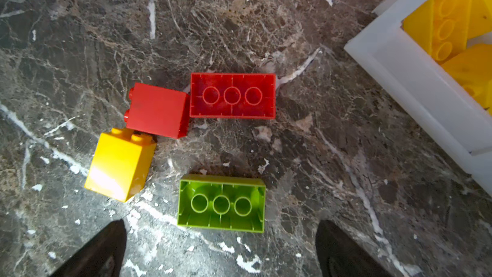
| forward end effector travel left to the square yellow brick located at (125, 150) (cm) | 6 |
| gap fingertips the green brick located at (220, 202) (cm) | 6 |
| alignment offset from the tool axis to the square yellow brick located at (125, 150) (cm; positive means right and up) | (-7, 0) |
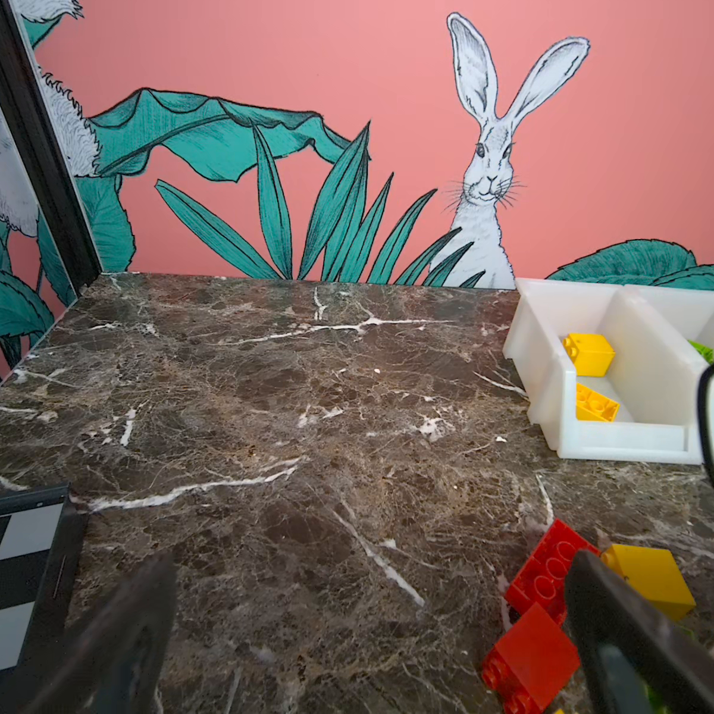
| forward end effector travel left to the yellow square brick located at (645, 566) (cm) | 10 |
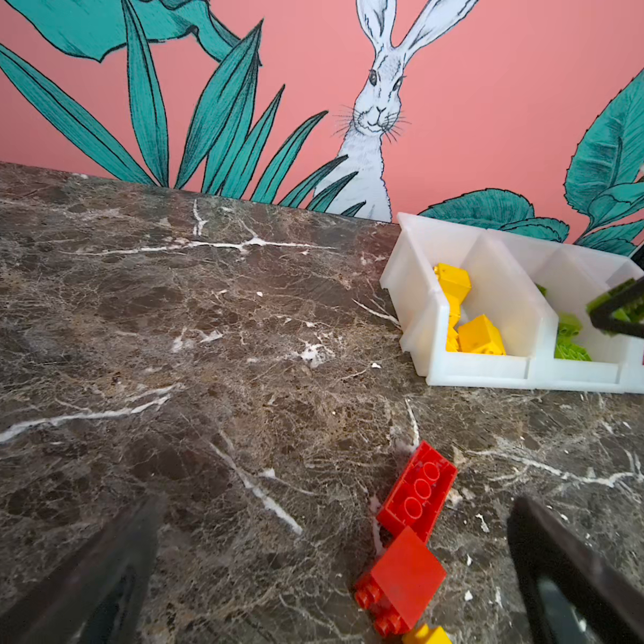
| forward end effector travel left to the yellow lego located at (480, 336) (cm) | 25 |
